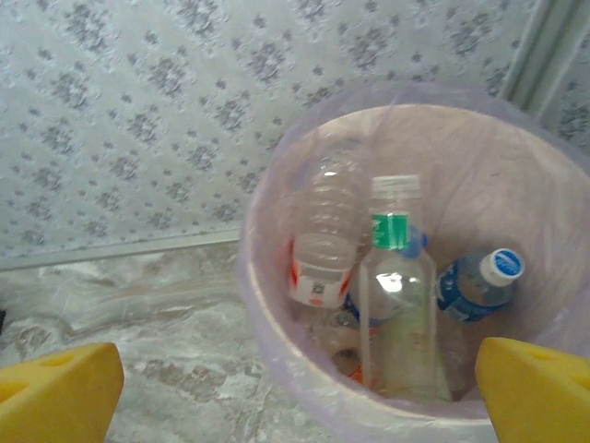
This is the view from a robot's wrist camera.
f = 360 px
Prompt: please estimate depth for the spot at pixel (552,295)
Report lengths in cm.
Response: roughly 29.1 cm

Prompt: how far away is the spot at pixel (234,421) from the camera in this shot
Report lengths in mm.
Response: roughly 464 mm

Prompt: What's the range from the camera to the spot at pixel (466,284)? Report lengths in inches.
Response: roughly 14.6 in

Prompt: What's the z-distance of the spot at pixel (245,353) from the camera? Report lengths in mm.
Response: roughly 513 mm

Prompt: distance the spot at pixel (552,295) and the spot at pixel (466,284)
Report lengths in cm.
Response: roughly 8.7 cm

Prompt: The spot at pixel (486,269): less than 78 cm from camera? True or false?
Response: true

